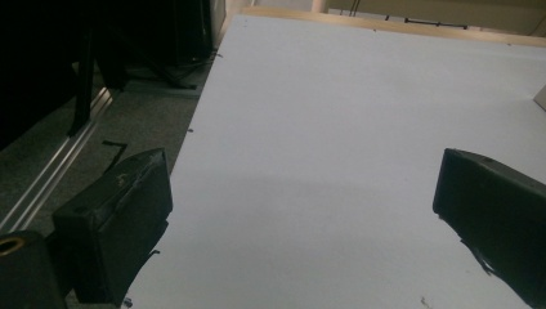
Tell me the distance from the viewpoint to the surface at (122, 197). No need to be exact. Approx. 7 cm.
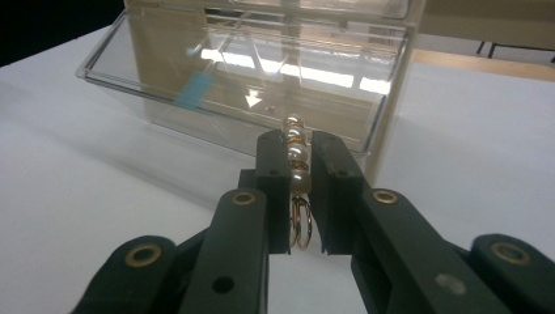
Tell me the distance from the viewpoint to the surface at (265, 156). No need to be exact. Approx. 9 cm.
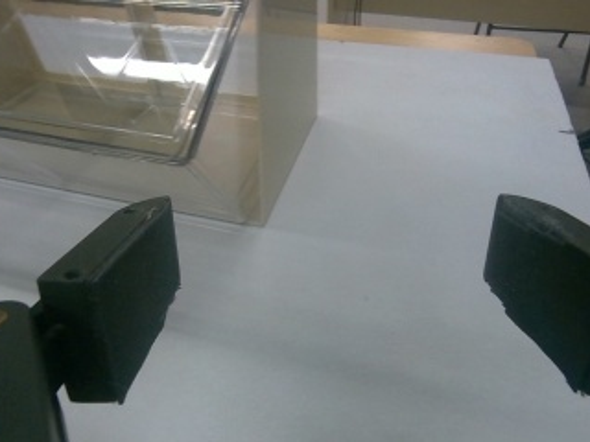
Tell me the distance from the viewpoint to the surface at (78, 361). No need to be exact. Approx. 7 cm.
